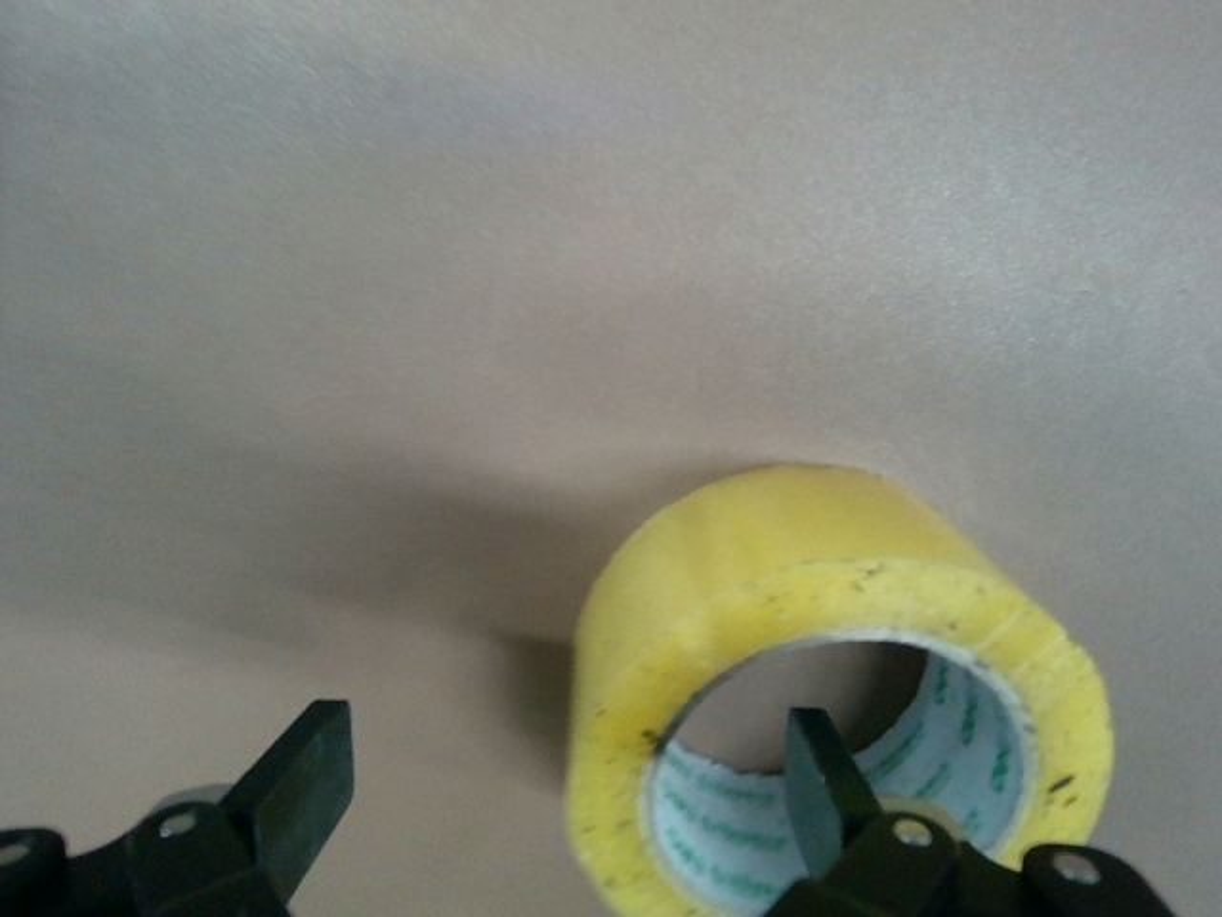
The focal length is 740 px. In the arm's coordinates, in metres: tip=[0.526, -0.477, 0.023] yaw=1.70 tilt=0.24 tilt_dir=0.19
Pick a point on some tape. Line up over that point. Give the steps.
Tape: pixel (791, 554)
Spot straight below the gripper: (570, 746)
Offset right in the picture: about 0.043 m
Offset up in the picture: about 0.052 m
Picture right, in the arm's axes = (cos(yaw), sin(yaw)) = (cos(1.70), sin(1.70)) = (-0.129, 0.992)
Picture up, in the arm's axes = (-sin(yaw), cos(yaw)) = (-0.992, -0.129)
Move = offset right * picture right + offset up * picture up = 0.043 * (-0.129, 0.992) + 0.052 * (-0.992, -0.129) = (-0.057, 0.036) m
Goal = tip + move = (0.526, -0.477) + (-0.057, 0.036) = (0.469, -0.441) m
Distance to move = sqrt((-0.057)^2 + 0.036^2) = 0.067 m
Lined up before the move (within 0.02 m)? 0.067 >= 0.02, so no
